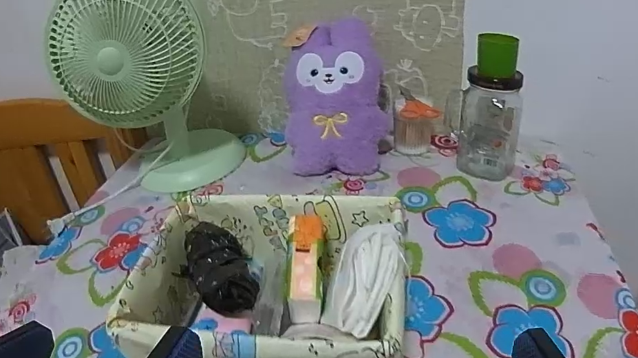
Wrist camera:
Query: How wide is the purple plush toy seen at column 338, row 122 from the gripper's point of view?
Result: Around 12.1 centimeters across.
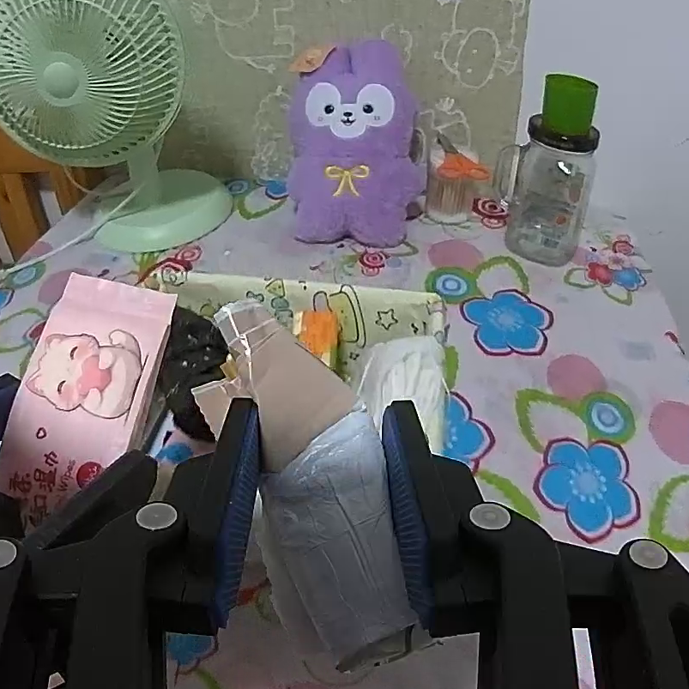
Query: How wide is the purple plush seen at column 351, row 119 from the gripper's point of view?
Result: Around 12.0 centimeters across.
